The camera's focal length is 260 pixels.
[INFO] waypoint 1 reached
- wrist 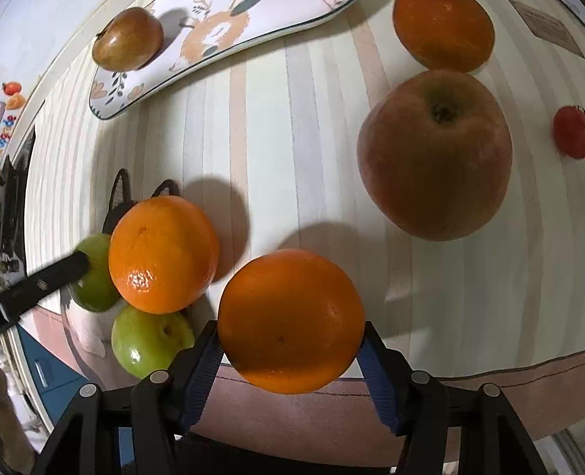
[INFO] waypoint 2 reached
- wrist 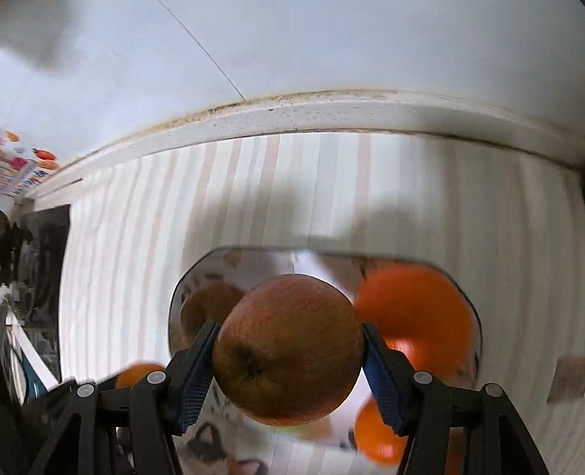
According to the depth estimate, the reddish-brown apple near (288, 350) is 77 millimetres from the camera.
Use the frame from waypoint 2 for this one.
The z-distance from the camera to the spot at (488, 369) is 150 millimetres.
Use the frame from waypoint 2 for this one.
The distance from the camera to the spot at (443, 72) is 137 millimetres.
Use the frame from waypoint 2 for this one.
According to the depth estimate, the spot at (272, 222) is 238 millimetres from the camera.
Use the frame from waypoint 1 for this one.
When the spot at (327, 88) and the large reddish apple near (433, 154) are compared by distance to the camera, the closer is the large reddish apple near (433, 154).
